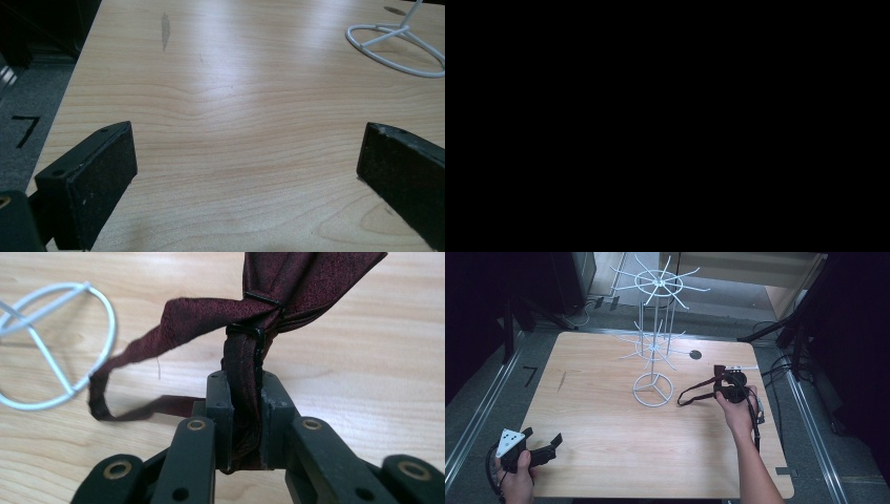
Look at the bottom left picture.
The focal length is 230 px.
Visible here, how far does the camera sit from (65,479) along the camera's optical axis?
182mm

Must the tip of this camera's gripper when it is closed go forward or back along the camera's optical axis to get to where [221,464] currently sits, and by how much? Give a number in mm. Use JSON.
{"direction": "back", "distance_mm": 32}

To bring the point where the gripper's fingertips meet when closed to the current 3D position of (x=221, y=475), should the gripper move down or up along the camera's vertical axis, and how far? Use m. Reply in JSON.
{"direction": "down", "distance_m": 0.065}

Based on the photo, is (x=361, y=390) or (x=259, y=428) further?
(x=361, y=390)

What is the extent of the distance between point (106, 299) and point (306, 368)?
20.3 centimetres

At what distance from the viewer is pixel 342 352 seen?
18.5 cm

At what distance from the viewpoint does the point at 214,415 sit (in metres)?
0.08

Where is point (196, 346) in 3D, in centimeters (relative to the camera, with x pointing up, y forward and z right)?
(2.8, 20.5, -2.3)

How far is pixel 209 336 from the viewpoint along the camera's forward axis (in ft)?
0.68

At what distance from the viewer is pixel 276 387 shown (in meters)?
0.09

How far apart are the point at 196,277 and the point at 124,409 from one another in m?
0.14

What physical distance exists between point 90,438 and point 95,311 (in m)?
0.13

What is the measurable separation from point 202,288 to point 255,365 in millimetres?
164

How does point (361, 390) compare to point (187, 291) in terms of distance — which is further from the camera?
point (187, 291)

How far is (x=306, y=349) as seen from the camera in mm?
190

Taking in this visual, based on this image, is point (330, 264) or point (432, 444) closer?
point (330, 264)

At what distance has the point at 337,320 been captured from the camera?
7.64 inches

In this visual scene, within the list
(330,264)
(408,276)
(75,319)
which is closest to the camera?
(330,264)

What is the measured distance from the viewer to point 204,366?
0.648 feet

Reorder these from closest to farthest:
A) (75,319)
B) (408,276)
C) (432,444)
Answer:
(432,444)
(408,276)
(75,319)

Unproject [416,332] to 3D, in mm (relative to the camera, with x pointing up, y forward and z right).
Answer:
(36, 181, 156)

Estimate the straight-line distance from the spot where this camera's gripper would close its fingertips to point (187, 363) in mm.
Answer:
98

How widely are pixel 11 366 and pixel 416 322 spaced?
0.37m

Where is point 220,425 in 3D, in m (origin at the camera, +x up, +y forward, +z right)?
(-0.016, 0.078, 0.000)

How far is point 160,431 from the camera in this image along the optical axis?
185 millimetres

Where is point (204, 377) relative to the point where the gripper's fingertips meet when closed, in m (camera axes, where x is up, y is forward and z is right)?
(0.007, 0.082, -0.024)

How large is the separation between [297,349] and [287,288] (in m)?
0.12
